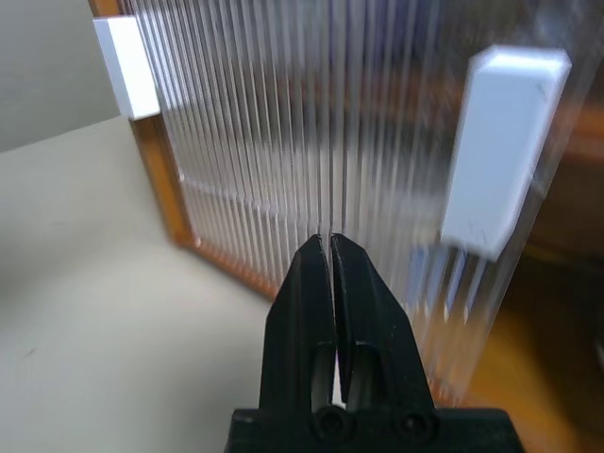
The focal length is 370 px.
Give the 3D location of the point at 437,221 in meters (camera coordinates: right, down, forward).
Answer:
(0.056, -0.002, 0.148)

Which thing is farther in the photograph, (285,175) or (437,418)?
(285,175)

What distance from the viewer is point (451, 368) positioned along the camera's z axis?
6.27 inches

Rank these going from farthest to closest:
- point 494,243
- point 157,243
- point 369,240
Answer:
point 157,243, point 369,240, point 494,243

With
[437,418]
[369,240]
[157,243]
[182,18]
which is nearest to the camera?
[437,418]

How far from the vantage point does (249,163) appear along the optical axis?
0.214 metres

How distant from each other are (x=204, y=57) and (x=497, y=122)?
5.92 inches

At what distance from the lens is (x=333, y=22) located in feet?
0.419

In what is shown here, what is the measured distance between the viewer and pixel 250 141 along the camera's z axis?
8.01 inches

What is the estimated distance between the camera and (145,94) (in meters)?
0.235

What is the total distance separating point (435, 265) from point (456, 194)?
3.7 cm

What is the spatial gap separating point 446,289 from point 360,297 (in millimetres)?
87

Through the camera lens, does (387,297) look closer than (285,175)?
Yes

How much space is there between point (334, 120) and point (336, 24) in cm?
3.3

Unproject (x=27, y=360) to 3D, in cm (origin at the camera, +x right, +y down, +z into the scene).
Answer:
(-18.6, 9.4, 25.6)

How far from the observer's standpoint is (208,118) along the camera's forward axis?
218 millimetres

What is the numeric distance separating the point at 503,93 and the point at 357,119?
0.051m

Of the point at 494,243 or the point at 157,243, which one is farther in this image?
the point at 157,243

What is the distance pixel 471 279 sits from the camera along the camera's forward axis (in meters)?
0.148

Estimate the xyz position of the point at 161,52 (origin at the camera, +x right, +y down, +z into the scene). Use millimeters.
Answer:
(-78, -101, 215)

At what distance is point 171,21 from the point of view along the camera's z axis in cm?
19.7

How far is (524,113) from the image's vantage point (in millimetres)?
99

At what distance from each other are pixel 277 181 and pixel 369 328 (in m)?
0.140
